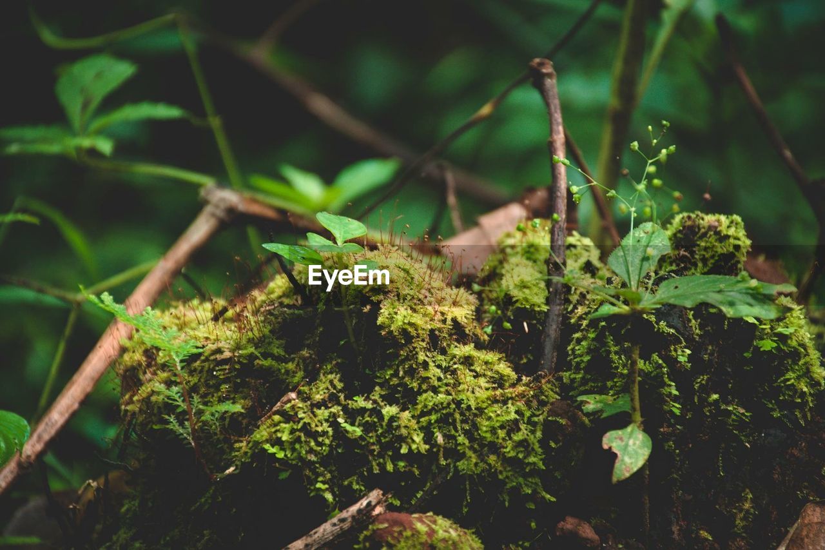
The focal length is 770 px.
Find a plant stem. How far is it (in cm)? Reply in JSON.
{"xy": [638, 423], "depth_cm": 26.4}
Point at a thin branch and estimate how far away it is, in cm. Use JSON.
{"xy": [557, 211], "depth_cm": 30.9}
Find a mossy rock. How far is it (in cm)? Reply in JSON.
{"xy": [334, 415], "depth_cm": 28.6}
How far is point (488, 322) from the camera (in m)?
0.315
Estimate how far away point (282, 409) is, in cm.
28.7
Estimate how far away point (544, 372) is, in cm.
29.6
